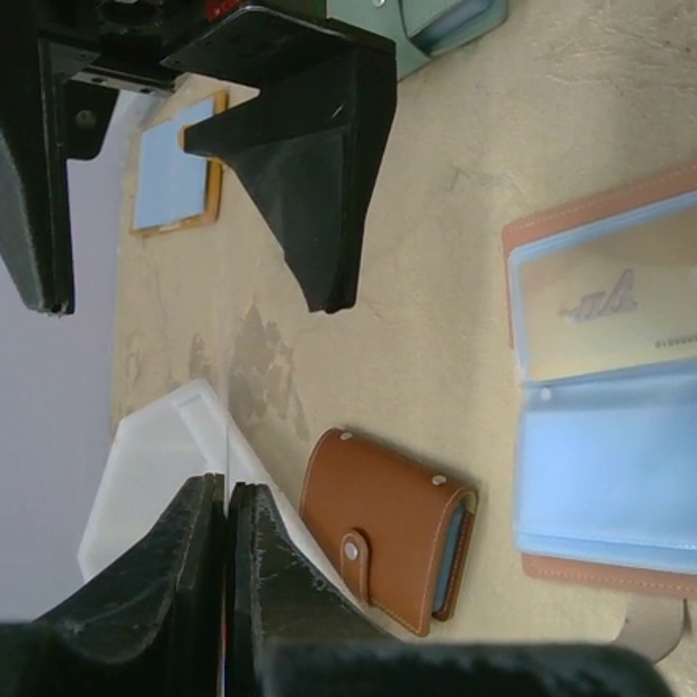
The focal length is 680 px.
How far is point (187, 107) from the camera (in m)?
0.584
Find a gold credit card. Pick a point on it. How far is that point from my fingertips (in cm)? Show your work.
Where the fingertips would meet: pixel (232, 492), depth ≈ 14.8 cm
Gold credit card: pixel (633, 302), depth ≈ 26.0 cm
Forward = object depth − fingertip depth = 26.0 − 14.8 = 11.2 cm
Right of the fingertips ≈ 14.9 cm
Down from the fingertips ≈ -5.4 cm
Total distance = √(forward² + right² + down²) = √(11.2² + 14.9² + (-5.4)²) = 19.4 cm
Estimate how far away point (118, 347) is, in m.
0.697
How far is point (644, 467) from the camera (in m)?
0.251
